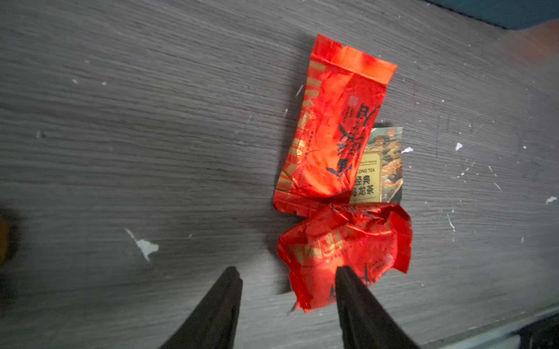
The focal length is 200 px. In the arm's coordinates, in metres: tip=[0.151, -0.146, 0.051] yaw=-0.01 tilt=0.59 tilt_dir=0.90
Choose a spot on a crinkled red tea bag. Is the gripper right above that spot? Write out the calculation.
Crinkled red tea bag: at (348, 76)
Where the gripper would land: (261, 249)
Offset right in the picture ≈ 0.048 m
Offset up in the picture ≈ 0.103 m
Picture right, in the arm's axes = (cos(yaw), sin(yaw)) = (cos(-0.01), sin(-0.01)) = (1.000, -0.010)
Picture up, in the arm's axes = (-sin(yaw), cos(yaw)) = (0.010, 1.000)
Move = offset right × picture right + offset up × picture up = 0.048 × (1.000, -0.010) + 0.103 × (0.010, 1.000) = (0.049, 0.103) m
New position = tip + move = (0.151, -0.146) + (0.049, 0.103) = (0.200, -0.043) m
Distance to move = √(0.049² + 0.103²) = 0.114 m
Lined up (within 0.02 m)? 0.114 ≥ 0.02, so no
